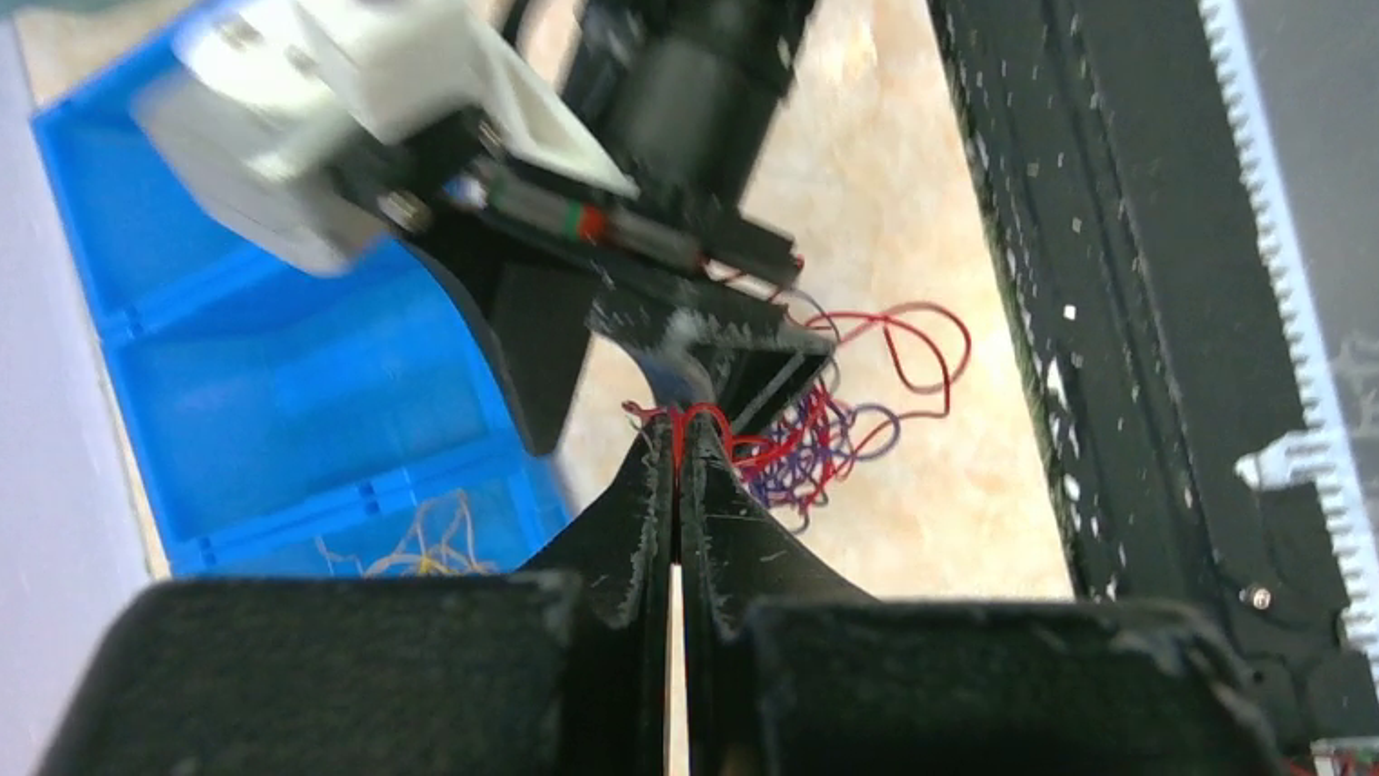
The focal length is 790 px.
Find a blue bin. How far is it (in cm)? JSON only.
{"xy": [307, 390], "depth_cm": 58.7}
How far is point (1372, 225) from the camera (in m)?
0.37
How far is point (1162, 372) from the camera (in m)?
0.40
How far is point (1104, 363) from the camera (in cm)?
41.2
